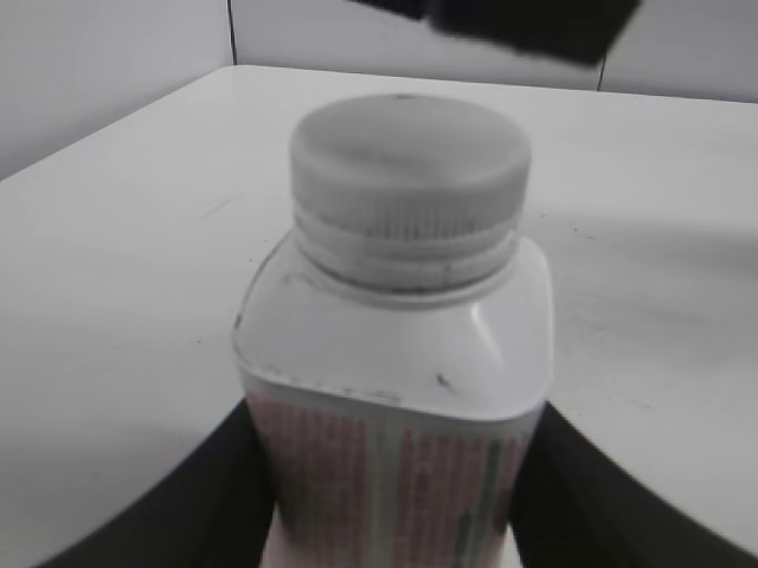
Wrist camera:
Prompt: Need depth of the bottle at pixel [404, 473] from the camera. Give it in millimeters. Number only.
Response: 93

